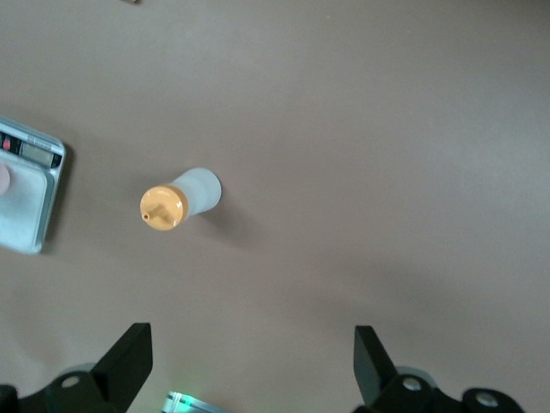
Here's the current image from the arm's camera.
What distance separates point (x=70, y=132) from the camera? The camera is 56 centimetres from point (x=70, y=132).
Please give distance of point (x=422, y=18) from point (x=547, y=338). My estimate is 55 centimetres.
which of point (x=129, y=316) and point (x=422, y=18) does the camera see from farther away Point (x=129, y=316) is farther.
